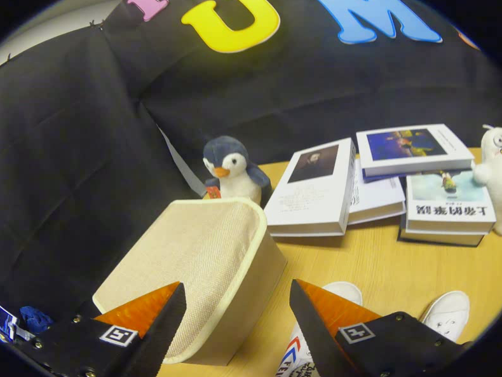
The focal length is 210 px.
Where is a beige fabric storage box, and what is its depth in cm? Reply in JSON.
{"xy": [205, 247], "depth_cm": 24.9}
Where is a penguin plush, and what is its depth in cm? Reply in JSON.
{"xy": [239, 179], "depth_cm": 46.2}
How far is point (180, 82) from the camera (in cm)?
65.8
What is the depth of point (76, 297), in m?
0.63
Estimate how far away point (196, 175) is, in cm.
111.3
